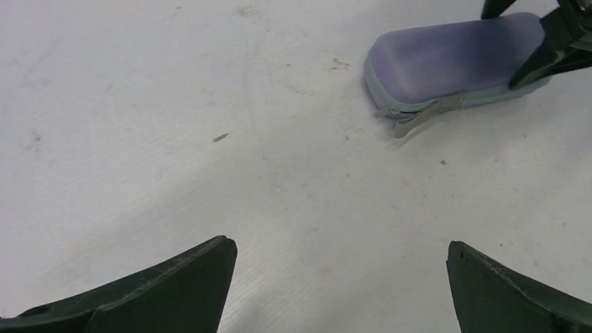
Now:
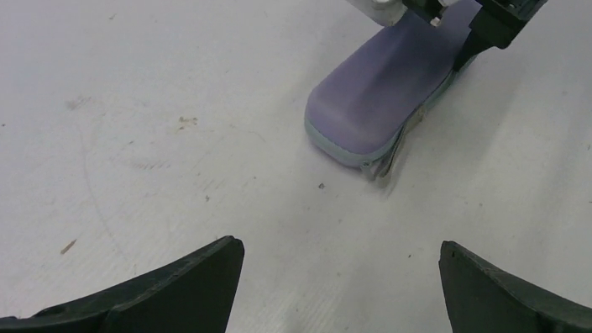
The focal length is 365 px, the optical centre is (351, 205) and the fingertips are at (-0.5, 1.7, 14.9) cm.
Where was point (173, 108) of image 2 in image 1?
[330, 47]
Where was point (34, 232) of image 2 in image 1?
[192, 114]
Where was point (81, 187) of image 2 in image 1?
[238, 89]
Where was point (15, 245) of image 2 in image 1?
[175, 119]
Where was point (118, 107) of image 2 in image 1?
[282, 28]
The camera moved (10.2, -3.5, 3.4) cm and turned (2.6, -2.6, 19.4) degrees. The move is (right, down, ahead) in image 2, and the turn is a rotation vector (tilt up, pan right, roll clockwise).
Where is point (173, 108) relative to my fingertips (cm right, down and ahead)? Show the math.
Same point in image 1: (330, 47)
Lens distortion: small
Corrected for the turn = (330, 47) rotated by (-2.6, 2.6, -19.4) degrees = (299, 79)
Shift in x = 299 - 173 = 126 px
Pixels from centre = 299 - 351 = -52 px
Depth = (focal length * move right - pixels from centre * move ahead) / shift = (365 * 10.2 - (-52) * 3.4) / 126 = (3723 - (-176.8)) / 126 = 3899.8 / 126 = 31.0 cm
Right of the camera ~ -15.3 cm
Down from the camera ~ -8.4 cm
Offset = (right, down, depth) - fingertips = (-15.3, -8.4, 31.0) - (-0.5, 1.7, 14.9) = (-14.8, -10.1, 16.1) cm
Would closing now pinch that exact spot? no
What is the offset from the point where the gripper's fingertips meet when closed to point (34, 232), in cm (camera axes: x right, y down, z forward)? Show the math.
Same point in image 1: (192, 114)
Lens distortion: small
Corrected for the turn = (192, 114) rotated by (-2.6, 2.6, -19.4) degrees = (194, 186)
Shift in x = 194 - 34 = 160 px
Pixels from centre = 194 - 351 = -157 px
Depth = (focal length * move right - pixels from centre * move ahead) / shift = (365 * 10.2 - (-157) * 3.4) / 160 = (3723 - (-533.8)) / 160 = 4256.8 / 160 = 26.6 cm
Right of the camera ~ -23.5 cm
Down from the camera ~ 2.0 cm
Offset = (right, down, depth) - fingertips = (-23.5, 2.0, 26.6) - (-0.5, 1.7, 14.9) = (-23.0, 0.3, 11.7) cm
Would closing now pinch that exact spot? no
